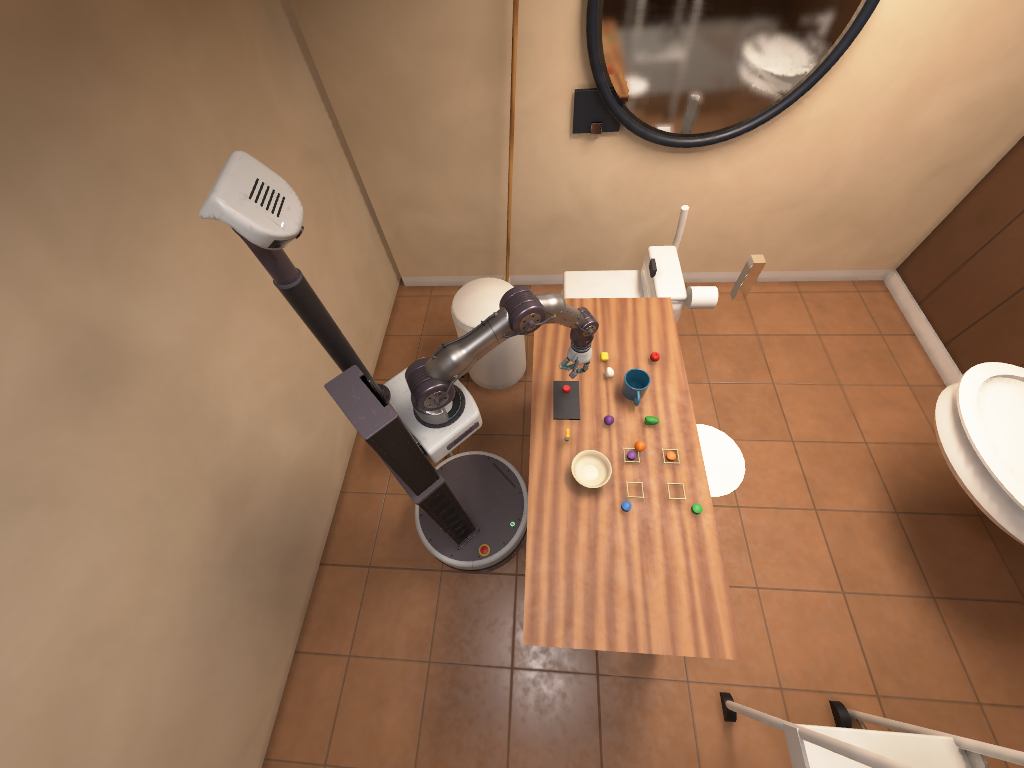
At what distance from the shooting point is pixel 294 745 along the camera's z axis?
158.1 cm

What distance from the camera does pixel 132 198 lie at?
1053mm

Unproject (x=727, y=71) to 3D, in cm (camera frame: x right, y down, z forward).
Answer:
(90.1, -130.7, 168.3)

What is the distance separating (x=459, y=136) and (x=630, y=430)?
166.8 cm

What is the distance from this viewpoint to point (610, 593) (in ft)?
3.529

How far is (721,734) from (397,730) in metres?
1.238

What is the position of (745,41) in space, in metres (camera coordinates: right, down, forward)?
(0.926, -1.359, 1.596)

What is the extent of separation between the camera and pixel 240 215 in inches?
22.29

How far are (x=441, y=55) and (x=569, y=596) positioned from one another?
2.122 meters

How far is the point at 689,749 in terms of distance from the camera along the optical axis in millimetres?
1491

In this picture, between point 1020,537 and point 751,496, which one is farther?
point 751,496

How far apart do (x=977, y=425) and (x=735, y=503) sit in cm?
88.8

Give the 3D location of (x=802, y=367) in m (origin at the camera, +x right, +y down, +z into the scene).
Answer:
(1.666, -0.095, 2.308)

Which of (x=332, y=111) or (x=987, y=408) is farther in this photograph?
(x=332, y=111)

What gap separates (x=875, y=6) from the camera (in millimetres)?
1474

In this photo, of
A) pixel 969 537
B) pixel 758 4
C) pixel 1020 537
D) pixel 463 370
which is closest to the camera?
pixel 463 370

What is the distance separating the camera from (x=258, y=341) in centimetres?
151.3

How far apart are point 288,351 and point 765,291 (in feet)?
9.175

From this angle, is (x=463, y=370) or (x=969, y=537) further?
(x=969, y=537)

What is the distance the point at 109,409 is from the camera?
39.48 inches

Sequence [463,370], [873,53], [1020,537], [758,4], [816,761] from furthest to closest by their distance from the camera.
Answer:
[873,53] → [758,4] → [1020,537] → [816,761] → [463,370]

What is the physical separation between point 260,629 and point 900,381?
3.316 m

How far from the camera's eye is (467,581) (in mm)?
1845
